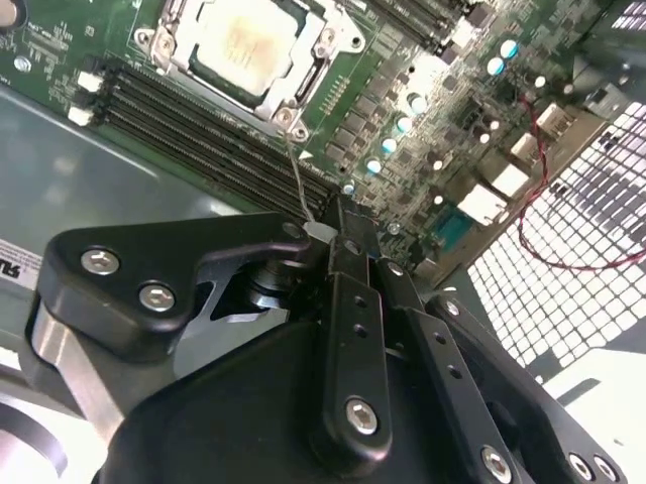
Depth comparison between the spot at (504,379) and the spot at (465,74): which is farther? The spot at (465,74)
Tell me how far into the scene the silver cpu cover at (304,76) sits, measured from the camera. 207 mm
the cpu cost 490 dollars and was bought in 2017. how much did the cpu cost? 490 dollars
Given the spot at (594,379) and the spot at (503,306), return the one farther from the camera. The spot at (503,306)
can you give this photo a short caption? black robot gripper over a computer motherboard
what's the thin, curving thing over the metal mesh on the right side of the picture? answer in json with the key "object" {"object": "twisted red wire"}
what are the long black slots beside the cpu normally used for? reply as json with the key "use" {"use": "holding ram memory modules"}
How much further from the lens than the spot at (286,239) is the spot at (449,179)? 134 mm
